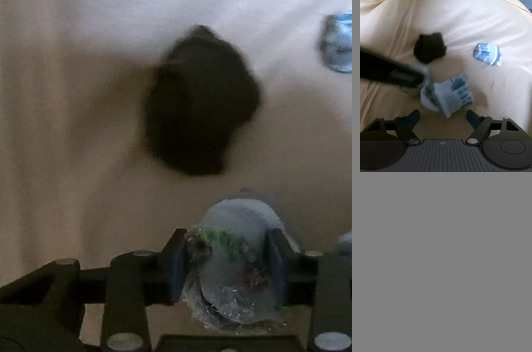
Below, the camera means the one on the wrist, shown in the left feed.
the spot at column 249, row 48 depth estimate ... 24 centimeters
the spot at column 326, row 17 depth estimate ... 24 centimeters
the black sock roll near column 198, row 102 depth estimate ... 20 centimeters
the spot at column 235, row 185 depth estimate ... 20 centimeters
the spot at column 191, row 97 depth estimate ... 19 centimeters
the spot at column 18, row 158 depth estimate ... 21 centimeters
